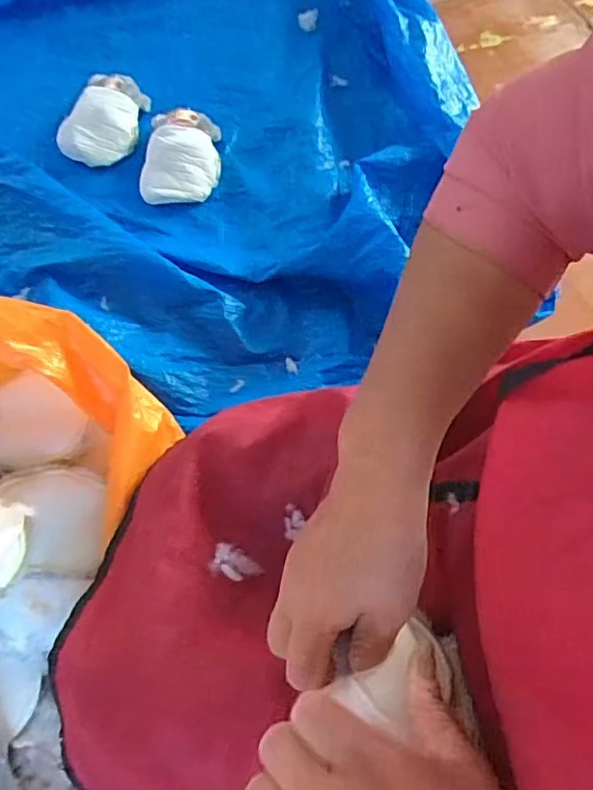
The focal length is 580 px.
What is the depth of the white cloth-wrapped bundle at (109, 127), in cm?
100.4
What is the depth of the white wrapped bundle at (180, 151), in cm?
99.5
